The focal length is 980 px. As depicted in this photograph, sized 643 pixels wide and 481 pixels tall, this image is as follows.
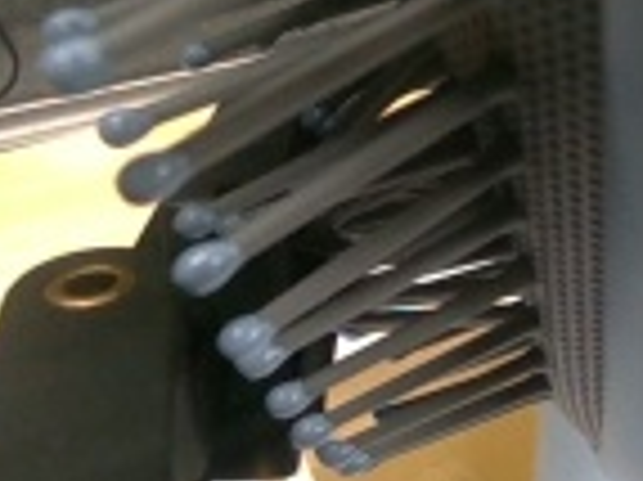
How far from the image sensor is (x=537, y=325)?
3.35 inches

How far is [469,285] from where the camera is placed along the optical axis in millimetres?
83

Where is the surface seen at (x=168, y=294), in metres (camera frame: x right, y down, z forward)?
(-0.012, 0.004, 0.082)

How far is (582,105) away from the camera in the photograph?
0.200 feet

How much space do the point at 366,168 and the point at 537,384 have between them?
0.101 ft

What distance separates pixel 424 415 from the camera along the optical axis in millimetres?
92

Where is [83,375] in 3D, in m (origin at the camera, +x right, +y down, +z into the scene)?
(-0.016, 0.009, 0.073)

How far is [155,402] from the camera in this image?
0.229 ft

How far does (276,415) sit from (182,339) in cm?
1.3

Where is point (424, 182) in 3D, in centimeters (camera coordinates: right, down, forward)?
(0.8, -0.5, 7.6)

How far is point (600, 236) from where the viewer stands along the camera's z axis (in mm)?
68

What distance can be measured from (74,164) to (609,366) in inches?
14.36

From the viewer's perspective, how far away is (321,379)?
3.40 inches

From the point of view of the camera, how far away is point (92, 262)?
87mm

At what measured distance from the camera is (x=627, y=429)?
3.26 inches
